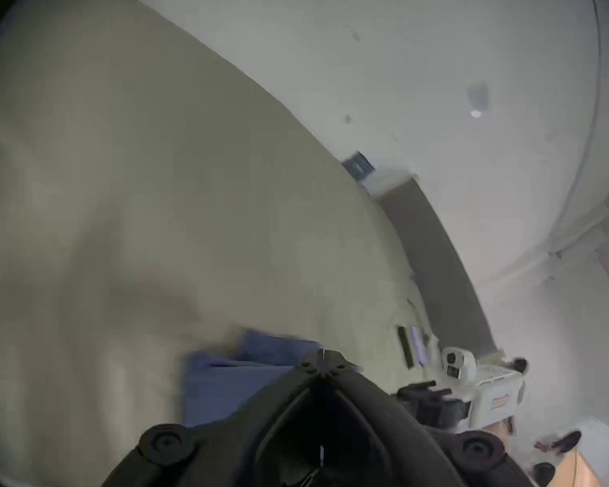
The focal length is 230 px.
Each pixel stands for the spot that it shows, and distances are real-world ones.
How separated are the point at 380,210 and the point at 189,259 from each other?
4.141ft

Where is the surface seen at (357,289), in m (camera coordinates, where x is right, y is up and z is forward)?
(0.137, -0.120, 0.570)

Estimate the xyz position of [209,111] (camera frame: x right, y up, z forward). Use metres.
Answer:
(-0.218, 0.298, 0.430)

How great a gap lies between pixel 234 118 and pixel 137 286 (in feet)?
1.579

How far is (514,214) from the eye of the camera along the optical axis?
1.876 m

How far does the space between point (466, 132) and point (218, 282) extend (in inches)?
64.54

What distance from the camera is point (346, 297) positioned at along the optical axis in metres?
0.503

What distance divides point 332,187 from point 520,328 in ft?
19.379

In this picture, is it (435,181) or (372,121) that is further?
(435,181)

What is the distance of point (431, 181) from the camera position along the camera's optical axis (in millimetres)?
1472

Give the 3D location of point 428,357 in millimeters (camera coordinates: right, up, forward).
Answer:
(518, -481, 777)

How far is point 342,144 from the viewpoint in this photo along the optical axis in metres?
1.192

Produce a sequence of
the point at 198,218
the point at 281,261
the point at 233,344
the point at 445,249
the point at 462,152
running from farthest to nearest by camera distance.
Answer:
the point at 462,152 → the point at 445,249 → the point at 281,261 → the point at 198,218 → the point at 233,344

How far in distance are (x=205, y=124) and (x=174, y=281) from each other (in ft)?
1.094

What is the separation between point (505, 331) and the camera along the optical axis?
3566 millimetres

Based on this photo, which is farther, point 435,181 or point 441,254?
point 435,181

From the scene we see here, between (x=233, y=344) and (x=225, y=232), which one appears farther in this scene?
(x=225, y=232)

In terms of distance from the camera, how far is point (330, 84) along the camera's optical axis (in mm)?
896

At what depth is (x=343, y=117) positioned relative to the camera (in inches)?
41.57

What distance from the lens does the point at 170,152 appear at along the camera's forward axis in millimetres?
295

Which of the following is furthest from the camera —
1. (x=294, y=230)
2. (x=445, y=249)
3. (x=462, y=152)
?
(x=462, y=152)

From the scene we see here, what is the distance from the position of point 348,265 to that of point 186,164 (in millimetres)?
456

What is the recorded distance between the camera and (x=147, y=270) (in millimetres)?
204
